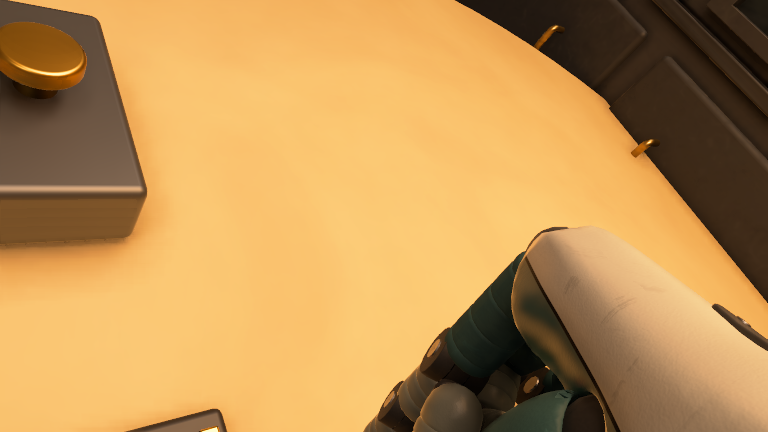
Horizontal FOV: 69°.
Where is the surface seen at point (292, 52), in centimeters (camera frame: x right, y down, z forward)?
(-11.8, -21.1, 72.2)

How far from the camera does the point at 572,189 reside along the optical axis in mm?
909

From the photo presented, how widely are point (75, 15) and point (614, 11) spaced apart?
1.15m

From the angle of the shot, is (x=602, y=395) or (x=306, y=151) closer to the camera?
(x=602, y=395)

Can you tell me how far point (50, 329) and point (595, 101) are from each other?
46.33 inches

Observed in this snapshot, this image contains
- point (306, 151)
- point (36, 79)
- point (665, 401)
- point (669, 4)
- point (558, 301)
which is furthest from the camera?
point (669, 4)

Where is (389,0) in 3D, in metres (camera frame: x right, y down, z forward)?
(0.010, -0.384, 0.995)

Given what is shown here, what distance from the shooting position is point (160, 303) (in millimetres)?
415

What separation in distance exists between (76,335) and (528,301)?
347mm

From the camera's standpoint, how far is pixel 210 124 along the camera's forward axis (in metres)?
0.56

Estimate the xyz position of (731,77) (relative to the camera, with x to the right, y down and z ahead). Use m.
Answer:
(0.674, -0.269, 1.085)

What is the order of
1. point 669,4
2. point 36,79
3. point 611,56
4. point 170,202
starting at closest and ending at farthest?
point 36,79 → point 170,202 → point 669,4 → point 611,56

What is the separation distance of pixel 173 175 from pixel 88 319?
0.16m

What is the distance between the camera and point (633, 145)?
3.956 feet

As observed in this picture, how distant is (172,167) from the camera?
501 millimetres

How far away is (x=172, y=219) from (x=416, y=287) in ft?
0.80

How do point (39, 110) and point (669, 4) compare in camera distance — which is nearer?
point (39, 110)

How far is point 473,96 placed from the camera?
0.93 m

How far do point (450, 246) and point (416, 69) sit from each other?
1.173 feet

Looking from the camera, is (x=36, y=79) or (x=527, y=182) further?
(x=527, y=182)

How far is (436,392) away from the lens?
0.15 metres

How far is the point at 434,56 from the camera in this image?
94.8cm

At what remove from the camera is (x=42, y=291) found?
37.6 centimetres
